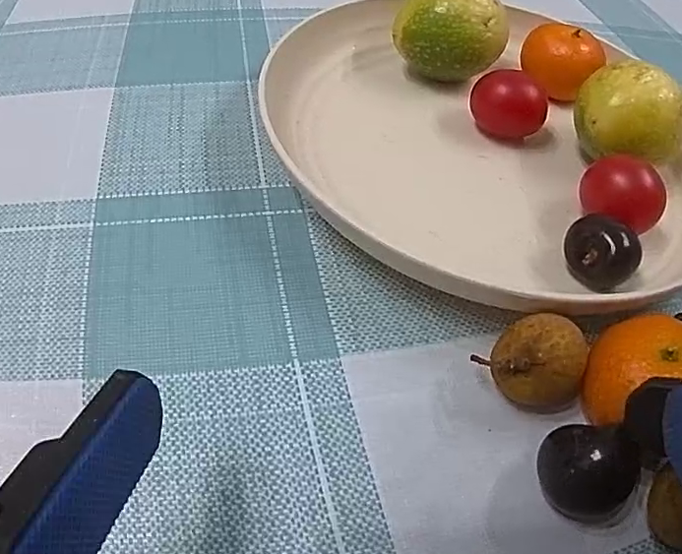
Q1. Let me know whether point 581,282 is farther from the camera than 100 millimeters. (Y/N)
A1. Y

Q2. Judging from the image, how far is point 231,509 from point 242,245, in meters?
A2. 0.088 meters

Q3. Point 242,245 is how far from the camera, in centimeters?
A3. 19.6 centimeters

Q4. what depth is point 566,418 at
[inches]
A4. 6.4 inches

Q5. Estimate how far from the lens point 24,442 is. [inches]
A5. 5.6 inches

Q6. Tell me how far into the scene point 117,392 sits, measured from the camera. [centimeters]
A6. 10.4 centimeters

